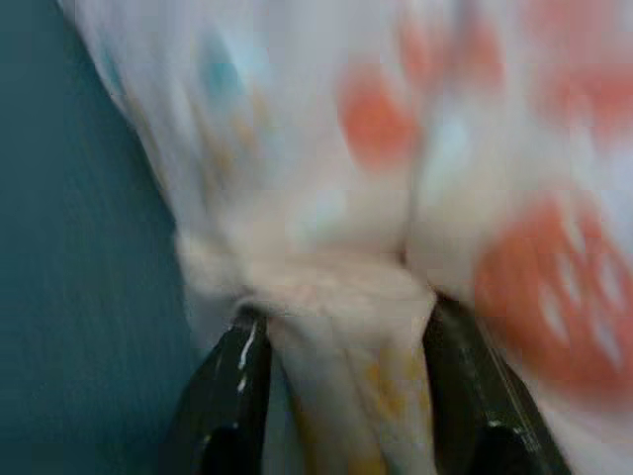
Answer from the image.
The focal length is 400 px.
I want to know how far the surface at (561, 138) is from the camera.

Looks like 79 millimeters.

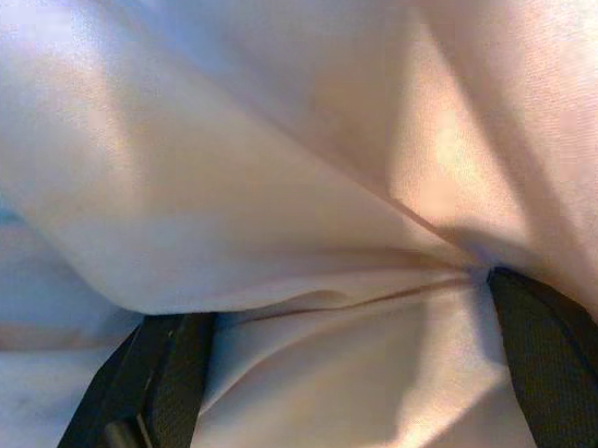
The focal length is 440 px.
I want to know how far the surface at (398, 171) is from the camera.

Looks like 85 millimeters.

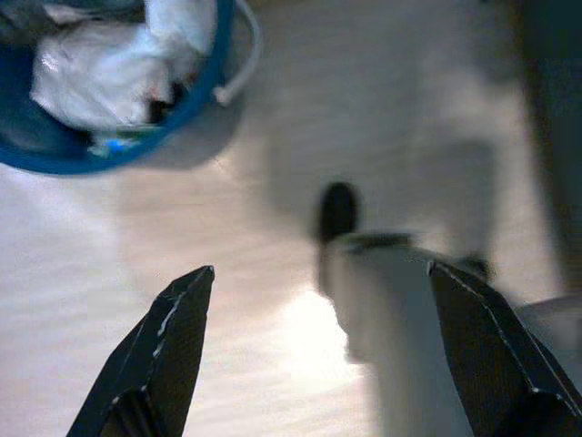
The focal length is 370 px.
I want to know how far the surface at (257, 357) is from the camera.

Looks like 617 millimeters.

